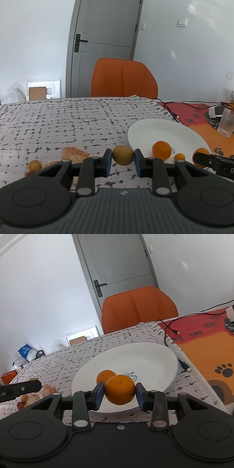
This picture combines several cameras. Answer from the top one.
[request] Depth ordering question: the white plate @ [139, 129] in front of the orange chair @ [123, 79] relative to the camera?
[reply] yes
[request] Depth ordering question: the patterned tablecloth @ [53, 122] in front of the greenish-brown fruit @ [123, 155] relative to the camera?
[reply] no
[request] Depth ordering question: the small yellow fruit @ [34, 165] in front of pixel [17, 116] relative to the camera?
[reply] yes
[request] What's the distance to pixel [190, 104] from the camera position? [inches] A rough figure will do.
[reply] 27 in
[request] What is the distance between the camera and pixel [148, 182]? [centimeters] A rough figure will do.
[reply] 22 cm
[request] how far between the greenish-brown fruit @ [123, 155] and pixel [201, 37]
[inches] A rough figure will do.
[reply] 43 in
